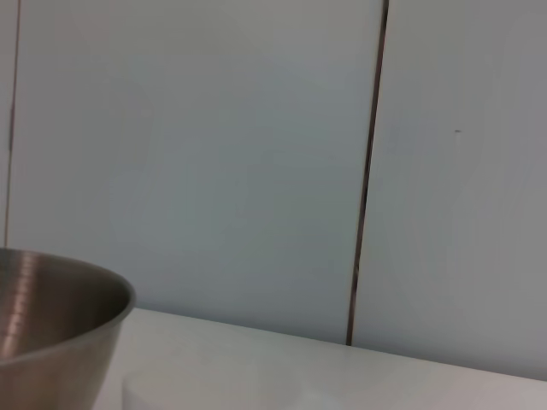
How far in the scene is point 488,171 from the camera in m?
0.467

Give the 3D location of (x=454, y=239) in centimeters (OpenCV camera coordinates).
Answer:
(16.2, 3.1, 48.1)

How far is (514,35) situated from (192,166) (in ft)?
1.057

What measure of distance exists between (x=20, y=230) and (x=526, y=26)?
0.556 metres

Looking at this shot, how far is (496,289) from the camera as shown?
47.7cm

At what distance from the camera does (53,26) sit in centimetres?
55.6

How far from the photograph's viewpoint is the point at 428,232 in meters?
0.485

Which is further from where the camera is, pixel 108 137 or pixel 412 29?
pixel 108 137

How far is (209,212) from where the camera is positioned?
535 millimetres

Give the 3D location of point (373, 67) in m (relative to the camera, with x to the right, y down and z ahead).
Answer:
(0.087, -0.128, 0.481)

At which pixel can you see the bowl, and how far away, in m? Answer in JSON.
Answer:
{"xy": [53, 329], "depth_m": 0.305}

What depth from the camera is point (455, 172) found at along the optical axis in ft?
1.554

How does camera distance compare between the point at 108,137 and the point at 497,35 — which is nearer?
the point at 497,35

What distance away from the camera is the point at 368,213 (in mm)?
496

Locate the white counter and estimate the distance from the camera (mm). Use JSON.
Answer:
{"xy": [409, 379], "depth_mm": 441}

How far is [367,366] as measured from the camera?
0.460 meters

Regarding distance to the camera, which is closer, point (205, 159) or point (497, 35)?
point (497, 35)

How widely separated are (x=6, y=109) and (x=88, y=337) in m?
0.473
